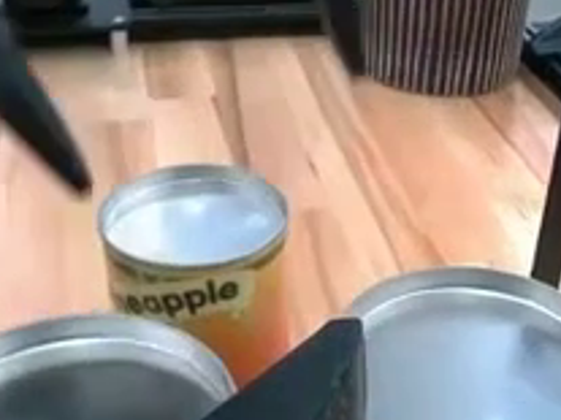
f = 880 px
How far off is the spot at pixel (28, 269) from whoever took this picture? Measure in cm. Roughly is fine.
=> Somewhere near 48cm.
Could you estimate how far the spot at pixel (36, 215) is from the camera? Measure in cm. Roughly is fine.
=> About 52cm from the camera.
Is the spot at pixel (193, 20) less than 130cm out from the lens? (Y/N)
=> Y
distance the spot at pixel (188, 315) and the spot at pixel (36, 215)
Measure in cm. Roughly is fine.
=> Looks like 24cm.
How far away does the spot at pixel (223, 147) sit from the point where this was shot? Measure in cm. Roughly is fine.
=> I'd say 58cm.
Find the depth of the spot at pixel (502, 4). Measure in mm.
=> Looks like 618mm.
